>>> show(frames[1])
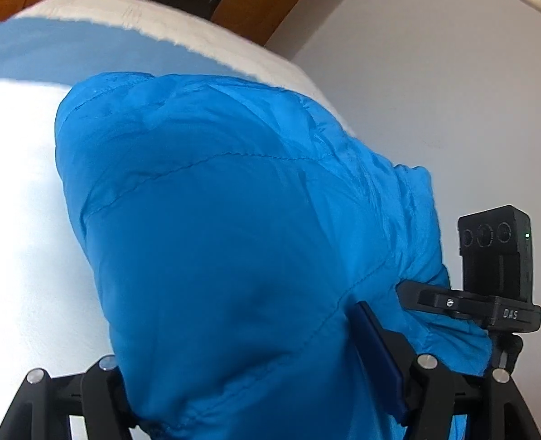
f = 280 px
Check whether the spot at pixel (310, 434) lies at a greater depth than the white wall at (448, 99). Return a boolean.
false
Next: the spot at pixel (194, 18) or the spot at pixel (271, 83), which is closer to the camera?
spot at pixel (271, 83)
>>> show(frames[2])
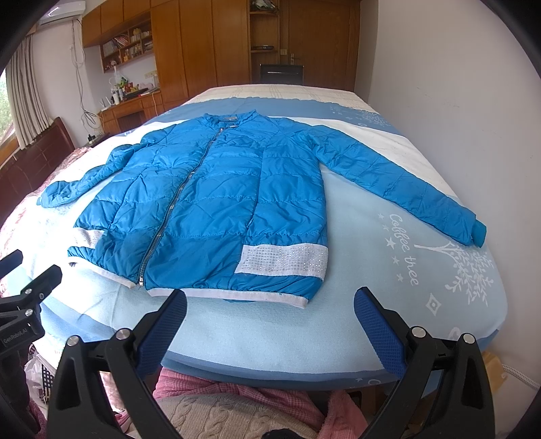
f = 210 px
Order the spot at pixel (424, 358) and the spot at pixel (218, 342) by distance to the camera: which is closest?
spot at pixel (424, 358)
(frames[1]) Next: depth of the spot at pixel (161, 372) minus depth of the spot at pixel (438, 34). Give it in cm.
-94.8
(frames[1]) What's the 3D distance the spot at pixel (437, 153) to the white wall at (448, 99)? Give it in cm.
28.0
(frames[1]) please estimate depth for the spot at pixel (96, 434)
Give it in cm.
3.7
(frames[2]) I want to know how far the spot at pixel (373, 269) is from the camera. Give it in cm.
21.5
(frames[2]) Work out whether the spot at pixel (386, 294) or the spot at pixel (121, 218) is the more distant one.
spot at pixel (121, 218)
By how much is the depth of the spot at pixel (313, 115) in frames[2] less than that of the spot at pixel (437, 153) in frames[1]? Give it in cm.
44.5
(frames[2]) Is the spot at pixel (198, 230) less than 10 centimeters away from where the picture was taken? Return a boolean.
false
